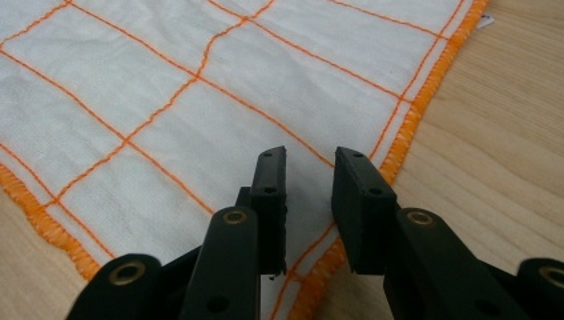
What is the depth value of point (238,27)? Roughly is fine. 18 cm
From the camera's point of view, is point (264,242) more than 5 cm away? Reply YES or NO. YES
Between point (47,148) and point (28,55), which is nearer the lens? point (47,148)
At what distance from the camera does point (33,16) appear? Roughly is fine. 20 cm
